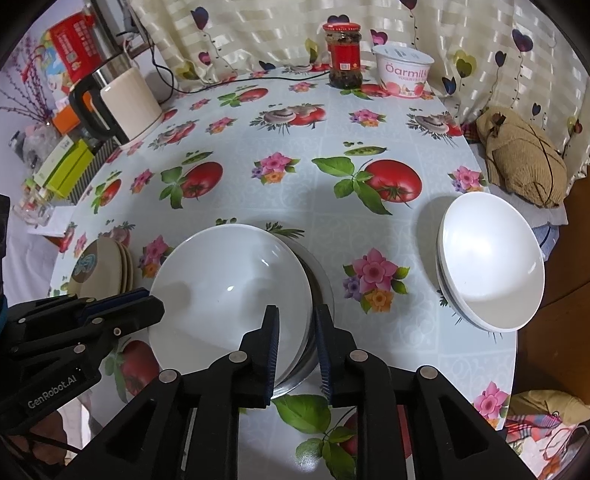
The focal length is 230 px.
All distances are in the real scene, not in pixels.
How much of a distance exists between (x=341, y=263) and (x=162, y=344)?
0.158m

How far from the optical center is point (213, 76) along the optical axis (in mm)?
493

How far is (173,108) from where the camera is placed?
482 millimetres

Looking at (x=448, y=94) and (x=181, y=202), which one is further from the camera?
(x=448, y=94)

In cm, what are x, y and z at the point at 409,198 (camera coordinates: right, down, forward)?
(12.1, -4.5, 22.1)

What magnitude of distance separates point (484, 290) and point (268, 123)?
35.8cm

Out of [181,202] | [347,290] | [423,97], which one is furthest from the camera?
[423,97]

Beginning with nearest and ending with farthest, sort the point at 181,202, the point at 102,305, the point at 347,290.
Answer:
1. the point at 102,305
2. the point at 347,290
3. the point at 181,202

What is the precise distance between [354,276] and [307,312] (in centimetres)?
8.5

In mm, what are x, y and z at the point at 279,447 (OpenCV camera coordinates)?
(-13, 166, 129)

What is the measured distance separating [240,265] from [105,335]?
0.355 feet

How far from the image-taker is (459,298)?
0.113 meters

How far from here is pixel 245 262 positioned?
0.166m

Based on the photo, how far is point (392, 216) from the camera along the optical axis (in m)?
0.214

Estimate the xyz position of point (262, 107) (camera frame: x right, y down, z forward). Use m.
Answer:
(-0.058, -0.239, 0.364)

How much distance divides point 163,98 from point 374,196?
697 mm

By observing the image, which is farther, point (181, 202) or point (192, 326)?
point (181, 202)

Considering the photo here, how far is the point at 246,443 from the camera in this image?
133 millimetres

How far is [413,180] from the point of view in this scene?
0.232 metres

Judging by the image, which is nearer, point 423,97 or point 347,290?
point 347,290

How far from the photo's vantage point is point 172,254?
0.487ft

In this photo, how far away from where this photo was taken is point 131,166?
0.367 meters

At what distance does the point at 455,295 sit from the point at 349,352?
3.41 inches
